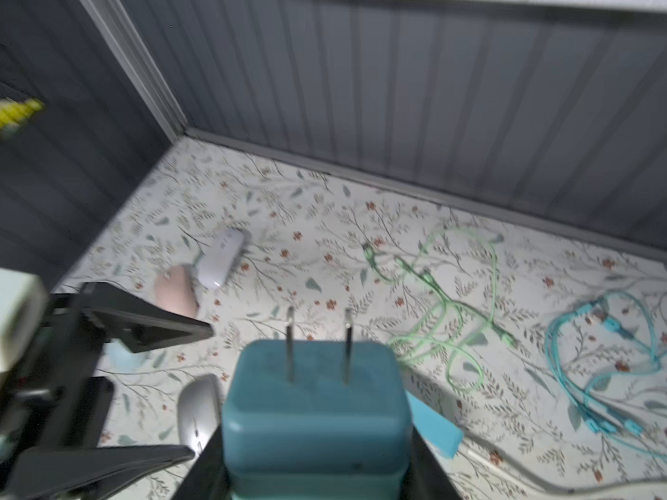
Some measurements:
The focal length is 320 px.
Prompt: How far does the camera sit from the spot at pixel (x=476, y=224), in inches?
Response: 21.8

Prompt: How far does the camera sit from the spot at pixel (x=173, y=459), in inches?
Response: 6.7

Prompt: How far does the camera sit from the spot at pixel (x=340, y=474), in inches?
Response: 2.7

